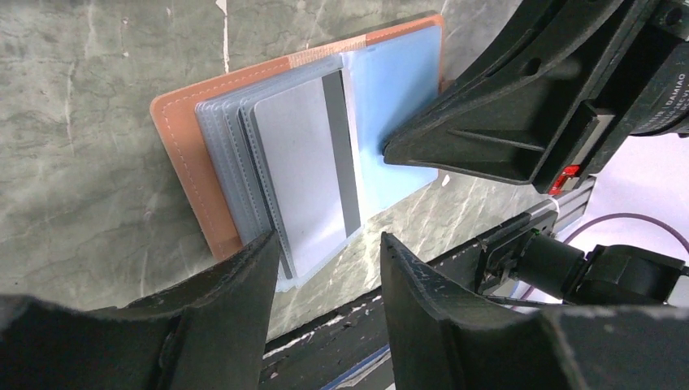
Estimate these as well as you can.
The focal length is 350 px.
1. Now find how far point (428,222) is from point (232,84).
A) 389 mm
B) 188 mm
B
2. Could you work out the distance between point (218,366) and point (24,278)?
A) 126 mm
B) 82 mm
B
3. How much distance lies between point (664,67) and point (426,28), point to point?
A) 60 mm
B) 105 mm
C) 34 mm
B
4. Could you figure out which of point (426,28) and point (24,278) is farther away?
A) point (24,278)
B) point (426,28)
B
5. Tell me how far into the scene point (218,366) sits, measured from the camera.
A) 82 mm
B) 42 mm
A
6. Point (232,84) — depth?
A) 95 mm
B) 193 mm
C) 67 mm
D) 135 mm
D
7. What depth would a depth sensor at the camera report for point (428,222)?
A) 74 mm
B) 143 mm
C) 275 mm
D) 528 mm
C
